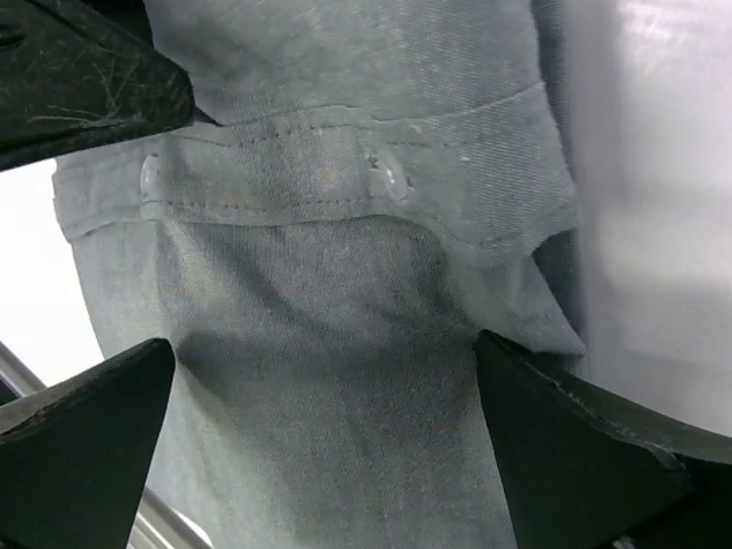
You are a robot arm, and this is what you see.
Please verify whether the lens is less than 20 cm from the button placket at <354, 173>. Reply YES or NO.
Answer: YES
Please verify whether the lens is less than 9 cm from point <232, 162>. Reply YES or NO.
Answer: NO
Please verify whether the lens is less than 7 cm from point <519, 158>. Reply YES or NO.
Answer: NO
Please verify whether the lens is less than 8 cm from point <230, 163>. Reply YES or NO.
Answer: NO
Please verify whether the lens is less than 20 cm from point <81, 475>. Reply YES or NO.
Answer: YES
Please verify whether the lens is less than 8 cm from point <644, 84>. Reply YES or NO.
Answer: NO
